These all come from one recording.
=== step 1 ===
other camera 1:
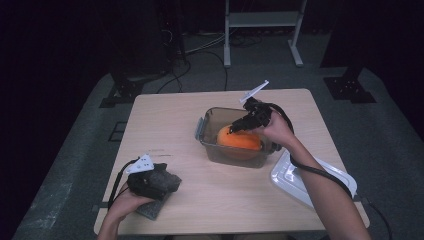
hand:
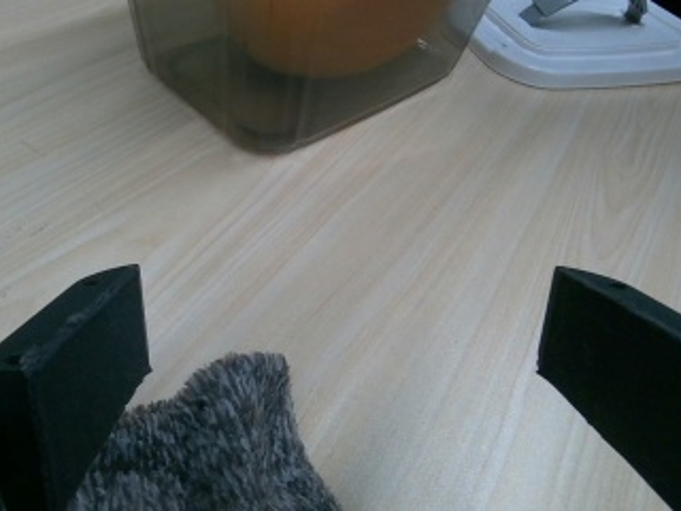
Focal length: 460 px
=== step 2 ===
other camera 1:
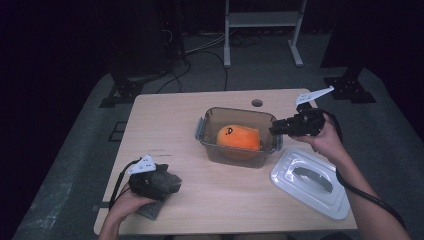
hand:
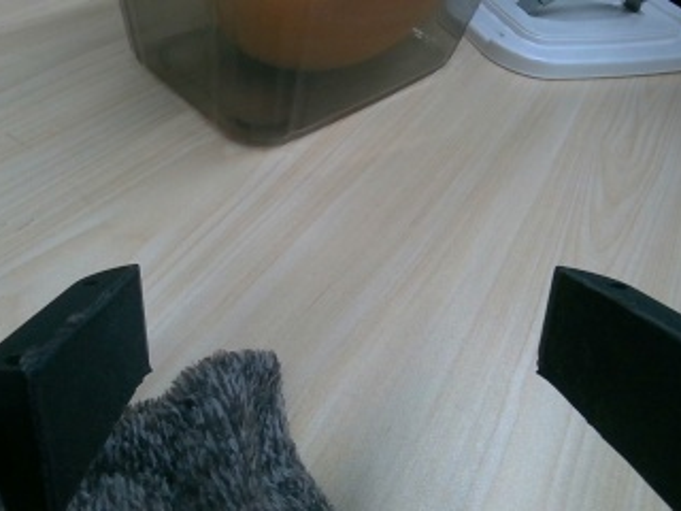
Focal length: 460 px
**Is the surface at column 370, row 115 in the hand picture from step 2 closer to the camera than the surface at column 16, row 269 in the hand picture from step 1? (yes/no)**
No.

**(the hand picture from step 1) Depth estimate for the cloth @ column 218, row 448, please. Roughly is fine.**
Approx. 120 mm.

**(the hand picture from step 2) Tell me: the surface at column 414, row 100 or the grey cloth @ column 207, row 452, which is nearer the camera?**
The grey cloth @ column 207, row 452.

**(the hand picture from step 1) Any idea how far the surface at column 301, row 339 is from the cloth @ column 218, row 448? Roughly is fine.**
Approx. 65 mm.

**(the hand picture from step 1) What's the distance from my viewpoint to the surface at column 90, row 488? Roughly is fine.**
Approx. 96 mm.

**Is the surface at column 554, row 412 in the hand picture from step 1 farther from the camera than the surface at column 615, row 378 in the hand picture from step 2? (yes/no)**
Yes.

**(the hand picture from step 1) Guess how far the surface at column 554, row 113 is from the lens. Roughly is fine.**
Approx. 328 mm.

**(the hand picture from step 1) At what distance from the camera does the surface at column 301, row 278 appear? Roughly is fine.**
Approx. 199 mm.

